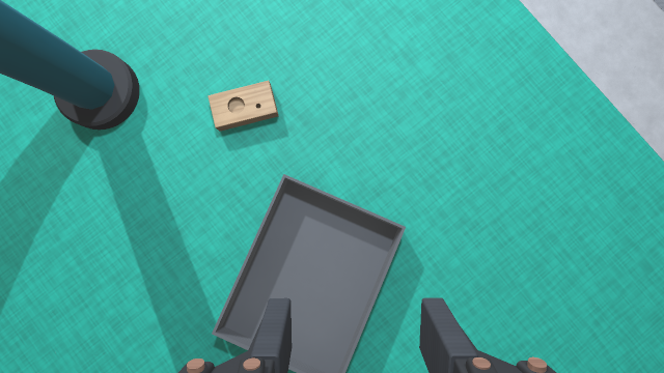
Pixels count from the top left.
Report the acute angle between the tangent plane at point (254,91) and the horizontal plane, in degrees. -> 0 degrees
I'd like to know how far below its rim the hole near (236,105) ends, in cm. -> 0.6 cm
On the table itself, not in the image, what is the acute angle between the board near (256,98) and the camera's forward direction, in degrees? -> 78 degrees
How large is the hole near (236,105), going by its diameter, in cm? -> 1.9 cm
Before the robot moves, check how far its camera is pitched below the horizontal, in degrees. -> 84 degrees
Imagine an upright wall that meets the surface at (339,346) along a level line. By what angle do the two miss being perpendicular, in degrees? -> 0 degrees
